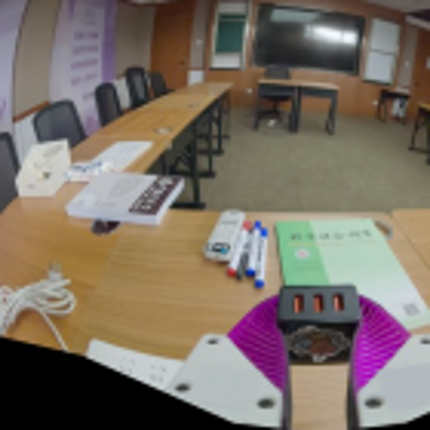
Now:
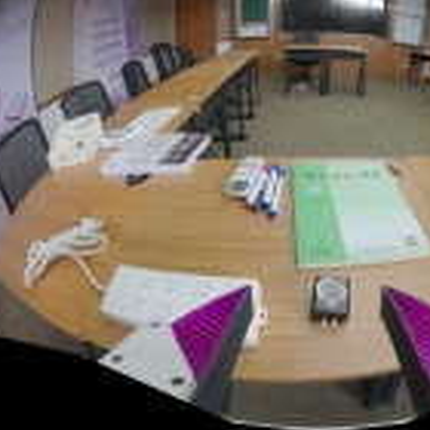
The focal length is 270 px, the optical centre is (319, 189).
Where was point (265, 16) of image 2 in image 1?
[240, 47]
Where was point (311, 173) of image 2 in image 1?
[298, 233]
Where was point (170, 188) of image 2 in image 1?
[141, 243]
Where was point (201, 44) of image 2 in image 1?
[174, 72]
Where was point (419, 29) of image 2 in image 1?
[391, 65]
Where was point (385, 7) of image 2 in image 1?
[358, 43]
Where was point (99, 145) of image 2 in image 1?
[66, 178]
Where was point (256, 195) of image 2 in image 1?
[239, 259]
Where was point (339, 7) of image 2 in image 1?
[311, 41]
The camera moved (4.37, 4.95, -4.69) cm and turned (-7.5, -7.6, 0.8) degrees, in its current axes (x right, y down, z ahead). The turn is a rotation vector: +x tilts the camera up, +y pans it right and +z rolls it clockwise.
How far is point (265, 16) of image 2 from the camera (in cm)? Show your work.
In image 1: (240, 47)
Lens distortion: too large to triangulate
Estimated depth ≈ 447.5 cm
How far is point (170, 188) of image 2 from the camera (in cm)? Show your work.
In image 1: (141, 243)
Lens distortion: too large to triangulate
Estimated depth ≈ 51.4 cm
